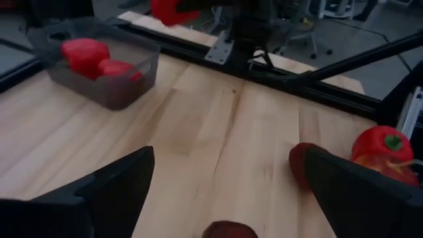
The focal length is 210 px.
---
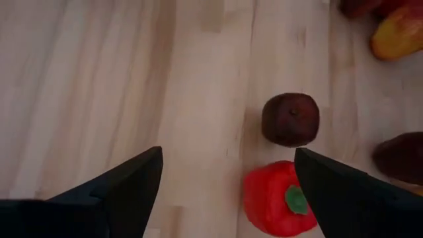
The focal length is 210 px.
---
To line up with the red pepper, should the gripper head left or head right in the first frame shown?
Left
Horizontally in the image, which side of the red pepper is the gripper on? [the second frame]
Left
